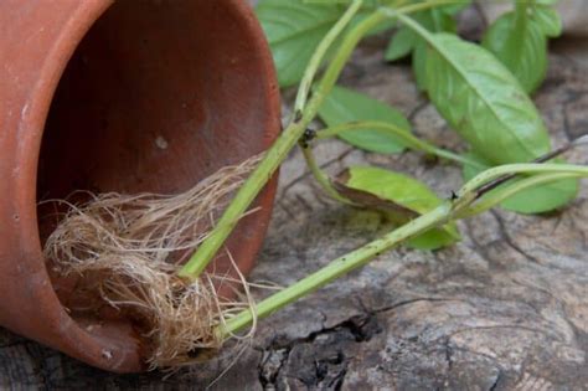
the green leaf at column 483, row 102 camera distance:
479 millimeters
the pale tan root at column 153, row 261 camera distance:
417 millimeters
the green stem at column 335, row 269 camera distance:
413 millimeters
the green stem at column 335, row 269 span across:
3 millimeters
